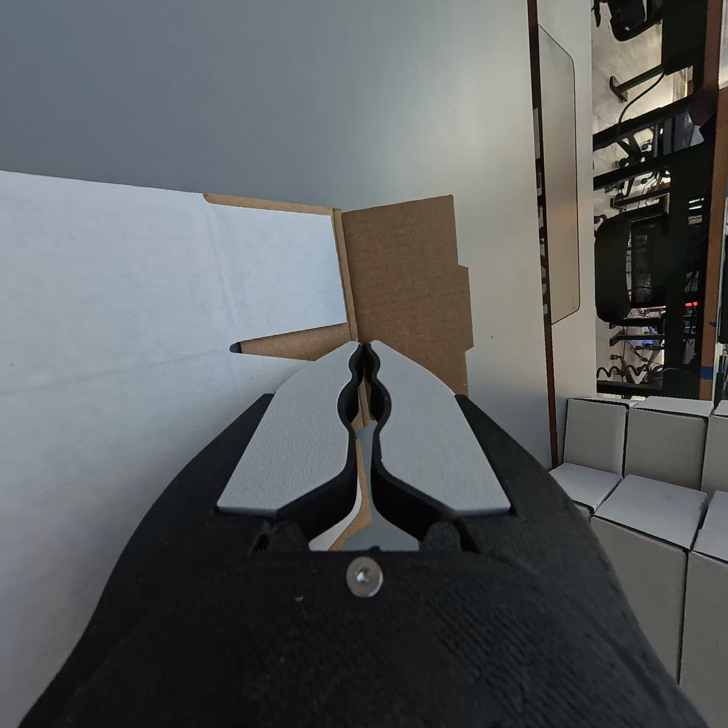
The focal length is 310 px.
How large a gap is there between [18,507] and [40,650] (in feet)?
0.13

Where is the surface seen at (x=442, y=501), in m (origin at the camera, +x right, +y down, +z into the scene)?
(0.017, 0.029, 0.065)

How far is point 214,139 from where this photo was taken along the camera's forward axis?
0.10m

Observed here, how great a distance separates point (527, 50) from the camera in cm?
24.8

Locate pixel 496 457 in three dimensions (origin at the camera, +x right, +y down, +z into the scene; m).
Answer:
(0.032, 0.023, 0.075)

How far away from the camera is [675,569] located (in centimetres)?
20.1

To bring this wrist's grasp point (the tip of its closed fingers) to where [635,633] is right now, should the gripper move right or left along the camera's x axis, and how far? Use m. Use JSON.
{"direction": "right", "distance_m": 0.041}

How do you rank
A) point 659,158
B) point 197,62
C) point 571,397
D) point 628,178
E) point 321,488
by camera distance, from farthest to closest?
1. point 628,178
2. point 659,158
3. point 571,397
4. point 197,62
5. point 321,488

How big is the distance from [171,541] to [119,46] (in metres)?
0.13

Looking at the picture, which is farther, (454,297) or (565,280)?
(565,280)

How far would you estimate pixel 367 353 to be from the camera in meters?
0.12

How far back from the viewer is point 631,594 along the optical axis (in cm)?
22.1

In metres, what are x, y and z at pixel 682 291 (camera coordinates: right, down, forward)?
(1.234, -0.280, 1.183)

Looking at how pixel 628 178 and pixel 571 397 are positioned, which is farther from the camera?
pixel 628 178

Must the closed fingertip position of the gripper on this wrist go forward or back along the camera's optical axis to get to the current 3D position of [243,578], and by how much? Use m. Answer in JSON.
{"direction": "back", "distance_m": 0.095}

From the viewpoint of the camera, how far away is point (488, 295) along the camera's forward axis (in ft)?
0.75

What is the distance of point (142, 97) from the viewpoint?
0.09m

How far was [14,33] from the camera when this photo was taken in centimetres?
7.4

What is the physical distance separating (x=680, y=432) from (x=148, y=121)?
0.43m

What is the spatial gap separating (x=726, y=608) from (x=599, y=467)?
15.1cm

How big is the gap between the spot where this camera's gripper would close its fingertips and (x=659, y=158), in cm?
187.1

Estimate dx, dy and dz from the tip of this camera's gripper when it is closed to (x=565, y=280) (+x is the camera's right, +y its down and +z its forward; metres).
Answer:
(0.220, -0.083, 0.189)

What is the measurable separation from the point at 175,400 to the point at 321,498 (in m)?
0.06

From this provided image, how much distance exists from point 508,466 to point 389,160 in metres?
0.15

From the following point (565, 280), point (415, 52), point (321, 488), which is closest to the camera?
point (321, 488)

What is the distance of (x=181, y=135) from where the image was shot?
9.8 cm
